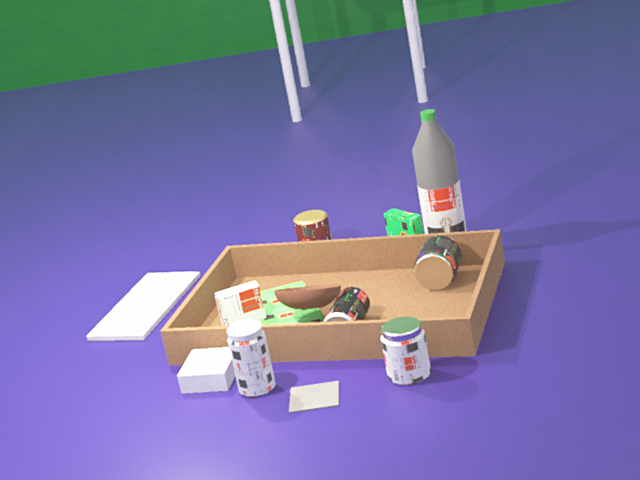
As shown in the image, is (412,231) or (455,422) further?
(412,231)

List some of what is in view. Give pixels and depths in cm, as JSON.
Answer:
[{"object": "keyboard", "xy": [143, 307], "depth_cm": 276.0}, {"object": "box", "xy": [207, 371], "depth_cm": 238.2}]

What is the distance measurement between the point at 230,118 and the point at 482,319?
181.3 centimetres

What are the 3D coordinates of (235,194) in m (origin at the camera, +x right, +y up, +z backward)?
(-0.219, 0.118, -3.382)

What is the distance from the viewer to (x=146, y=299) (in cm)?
280.3

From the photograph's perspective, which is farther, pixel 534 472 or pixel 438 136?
pixel 438 136

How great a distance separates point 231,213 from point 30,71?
6.439 feet

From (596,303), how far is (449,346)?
1.023 ft

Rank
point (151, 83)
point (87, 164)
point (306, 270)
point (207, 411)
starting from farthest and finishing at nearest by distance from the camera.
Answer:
point (151, 83), point (87, 164), point (306, 270), point (207, 411)

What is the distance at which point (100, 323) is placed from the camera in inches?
107.18

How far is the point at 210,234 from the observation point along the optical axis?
3.143m

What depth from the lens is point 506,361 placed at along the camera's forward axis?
7.538ft

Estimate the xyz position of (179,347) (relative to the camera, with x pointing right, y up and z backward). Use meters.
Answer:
(-0.269, -0.206, -2.496)

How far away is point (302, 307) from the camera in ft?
8.182

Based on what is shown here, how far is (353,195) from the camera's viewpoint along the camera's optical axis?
321.9 cm

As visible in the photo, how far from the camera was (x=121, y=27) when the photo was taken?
483.3 centimetres

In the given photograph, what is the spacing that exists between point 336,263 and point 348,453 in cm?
73.5

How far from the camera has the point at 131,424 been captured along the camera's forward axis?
7.631 feet
